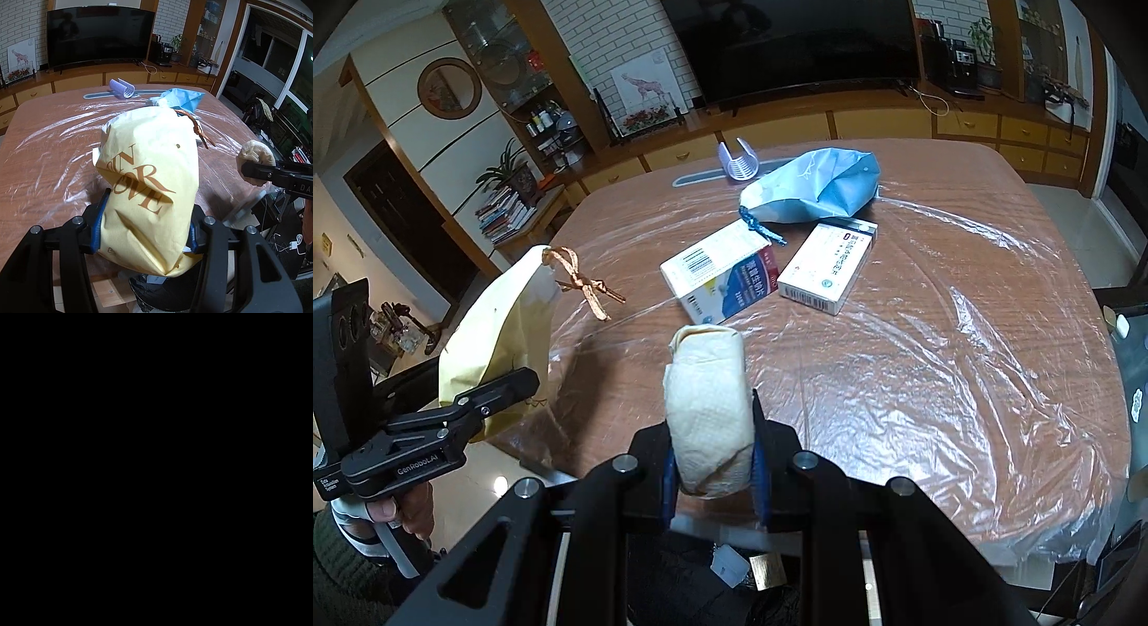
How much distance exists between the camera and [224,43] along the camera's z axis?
6.121 ft

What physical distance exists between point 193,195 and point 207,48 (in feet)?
9.962

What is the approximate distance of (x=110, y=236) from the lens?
0.069m

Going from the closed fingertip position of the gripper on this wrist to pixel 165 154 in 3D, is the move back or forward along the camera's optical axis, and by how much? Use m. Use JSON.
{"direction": "back", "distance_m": 0.043}

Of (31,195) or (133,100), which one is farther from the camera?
(133,100)

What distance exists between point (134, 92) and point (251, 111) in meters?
1.685

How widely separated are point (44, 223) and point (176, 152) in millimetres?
184

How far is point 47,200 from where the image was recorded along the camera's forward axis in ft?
0.516

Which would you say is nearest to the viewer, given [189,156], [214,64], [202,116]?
[189,156]

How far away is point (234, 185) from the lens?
0.255 meters

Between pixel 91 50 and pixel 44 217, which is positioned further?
pixel 91 50

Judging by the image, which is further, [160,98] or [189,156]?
[160,98]

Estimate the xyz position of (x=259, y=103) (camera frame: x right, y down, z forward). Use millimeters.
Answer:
(1323, -666, 1450)

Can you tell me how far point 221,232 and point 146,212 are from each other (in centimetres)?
4.3

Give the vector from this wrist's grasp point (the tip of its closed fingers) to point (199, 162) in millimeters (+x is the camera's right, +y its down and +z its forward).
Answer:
(94, -25, 143)

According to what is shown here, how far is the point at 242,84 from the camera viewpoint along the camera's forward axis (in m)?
2.855

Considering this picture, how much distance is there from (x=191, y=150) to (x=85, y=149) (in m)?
0.197

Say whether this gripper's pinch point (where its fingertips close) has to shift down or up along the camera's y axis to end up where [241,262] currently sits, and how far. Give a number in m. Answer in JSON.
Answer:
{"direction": "down", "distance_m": 0.018}

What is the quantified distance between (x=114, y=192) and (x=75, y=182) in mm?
142

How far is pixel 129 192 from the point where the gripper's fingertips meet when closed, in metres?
0.053

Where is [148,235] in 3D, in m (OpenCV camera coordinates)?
(-0.003, 0.038, 0.064)

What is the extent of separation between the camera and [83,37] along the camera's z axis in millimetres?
1056

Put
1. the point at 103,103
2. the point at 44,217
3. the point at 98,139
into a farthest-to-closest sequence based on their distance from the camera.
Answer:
the point at 103,103 > the point at 98,139 > the point at 44,217

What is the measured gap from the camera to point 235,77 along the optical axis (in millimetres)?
2939

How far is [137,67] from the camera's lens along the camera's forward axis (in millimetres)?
1612

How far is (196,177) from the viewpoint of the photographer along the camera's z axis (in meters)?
0.087

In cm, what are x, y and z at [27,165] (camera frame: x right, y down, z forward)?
(-21.6, 1.4, 17.8)
